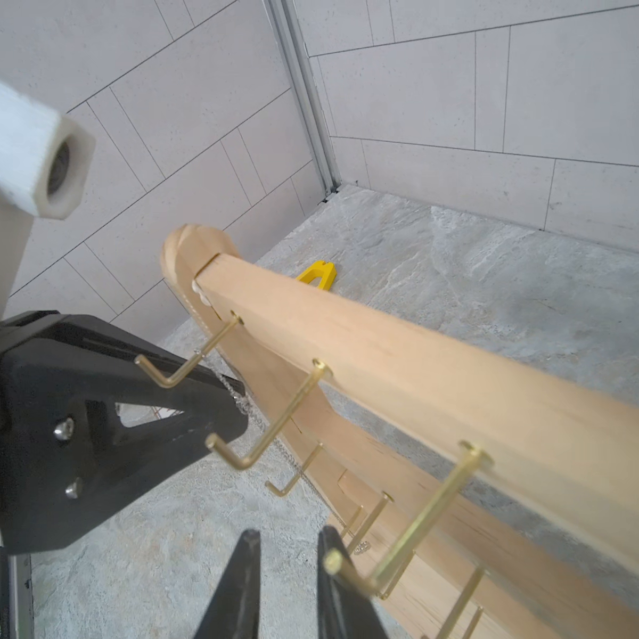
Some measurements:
[request] How far should the hand move laterally to line up with the brass hook seen at column 219, row 336 in inches?
[reply] 1.0 in to the left
[request] What is the depth gap between the gripper fingertips and the brass hook seen at column 219, row 336, along the approach direction only in inches?
[reply] 2.1 in
